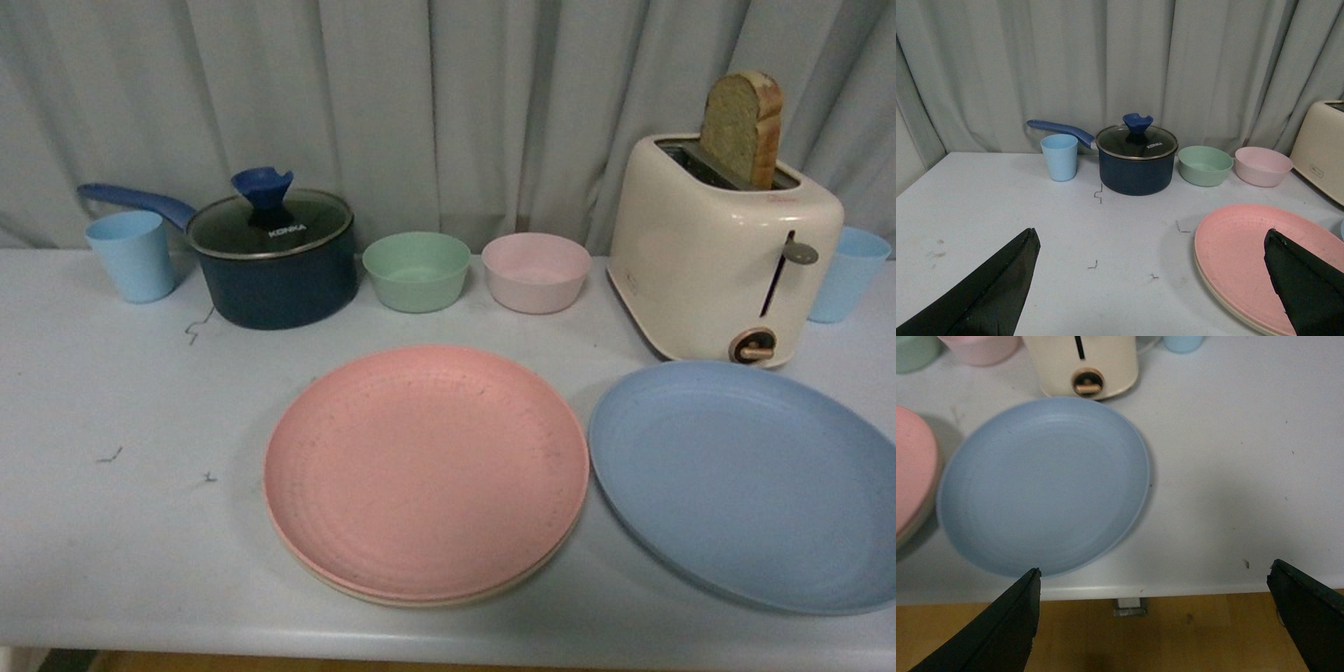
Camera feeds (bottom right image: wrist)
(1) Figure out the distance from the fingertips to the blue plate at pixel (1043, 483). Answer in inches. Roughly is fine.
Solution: 10 inches.
